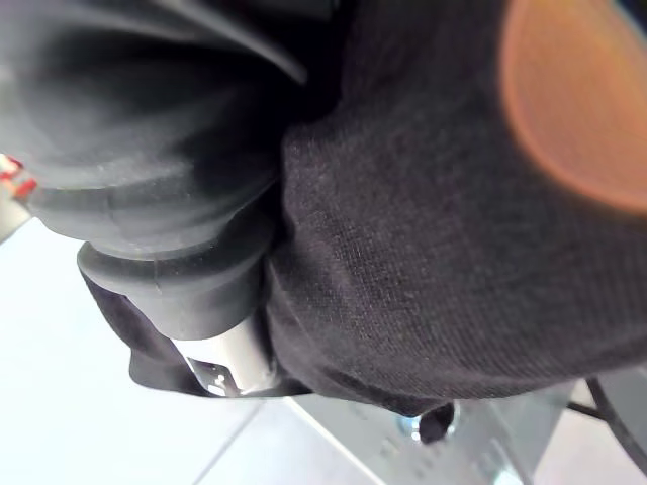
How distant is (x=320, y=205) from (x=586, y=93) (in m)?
0.041

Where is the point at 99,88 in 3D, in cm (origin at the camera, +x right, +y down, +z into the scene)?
(-2.8, -2.1, 3.9)

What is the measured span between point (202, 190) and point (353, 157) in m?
0.026

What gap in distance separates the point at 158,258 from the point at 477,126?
0.060 m

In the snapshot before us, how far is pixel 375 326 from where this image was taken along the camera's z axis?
0.203 feet

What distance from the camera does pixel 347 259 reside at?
0.060 m

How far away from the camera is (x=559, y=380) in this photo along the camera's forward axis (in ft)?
0.163

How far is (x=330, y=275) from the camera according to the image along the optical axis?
0.063 metres

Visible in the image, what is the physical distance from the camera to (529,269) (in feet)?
0.141

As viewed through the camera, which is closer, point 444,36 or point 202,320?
point 444,36

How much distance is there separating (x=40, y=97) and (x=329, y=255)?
0.159ft

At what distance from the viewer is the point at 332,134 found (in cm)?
5.1

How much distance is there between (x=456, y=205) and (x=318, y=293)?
0.033m

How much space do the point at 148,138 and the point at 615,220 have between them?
0.062 meters

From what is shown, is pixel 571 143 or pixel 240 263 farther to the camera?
pixel 240 263

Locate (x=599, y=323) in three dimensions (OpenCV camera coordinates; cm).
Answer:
(3.8, 0.9, 4.1)

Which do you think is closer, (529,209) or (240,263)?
(529,209)

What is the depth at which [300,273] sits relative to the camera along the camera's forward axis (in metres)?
0.068

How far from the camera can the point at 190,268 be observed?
0.062 m

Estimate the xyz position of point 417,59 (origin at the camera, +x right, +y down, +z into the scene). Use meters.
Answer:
(0.014, -0.027, 0.042)

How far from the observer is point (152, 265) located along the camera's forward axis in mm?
62
